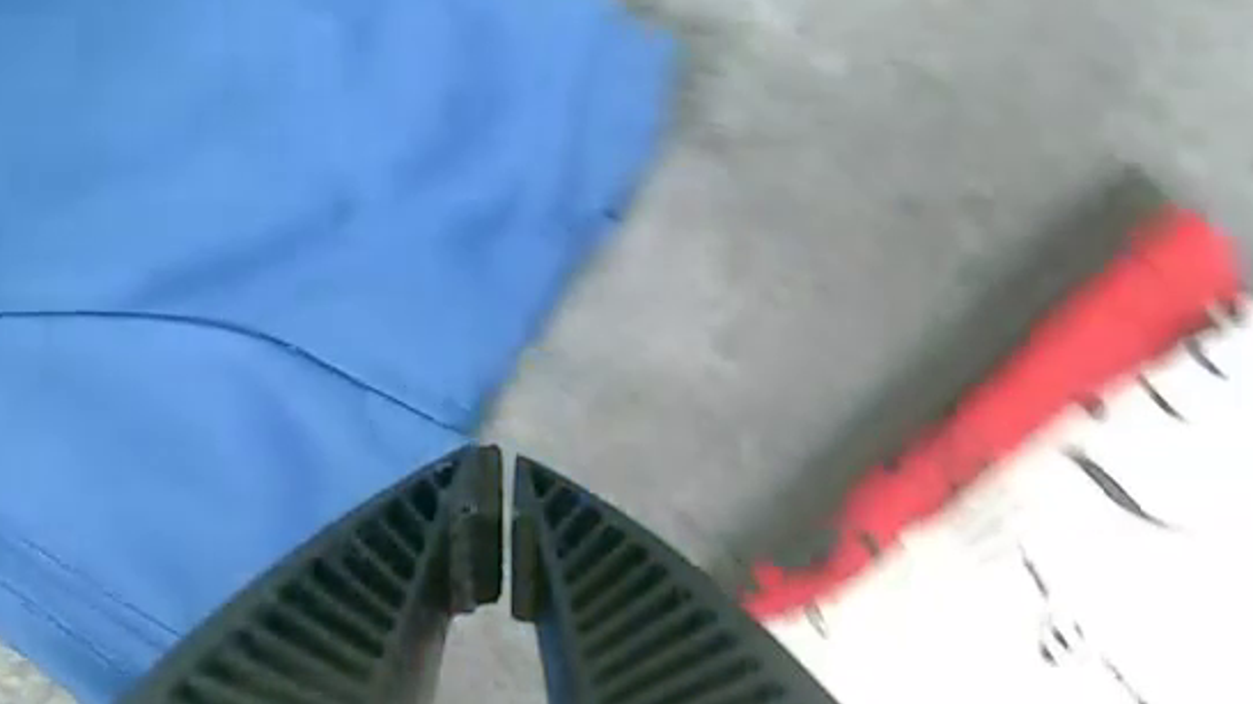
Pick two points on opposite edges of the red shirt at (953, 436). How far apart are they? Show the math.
True size ≈ 14.3 cm
Endpoints: (756, 581), (1226, 237)
Size in the image = sqrt((1226 - 756)^2 + (581 - 237)^2) = 582 px
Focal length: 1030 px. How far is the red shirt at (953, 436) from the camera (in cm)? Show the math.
Depth = focal length * true size / size in the image = 1030 * 14.3 / 582 = 25.3 cm
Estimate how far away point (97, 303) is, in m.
0.247
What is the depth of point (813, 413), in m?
0.279
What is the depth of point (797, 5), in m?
0.261
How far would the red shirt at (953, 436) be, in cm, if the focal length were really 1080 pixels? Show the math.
Depth = focal length * true size / size in the image = 1080 * 14.3 / 582 = 26.5 cm
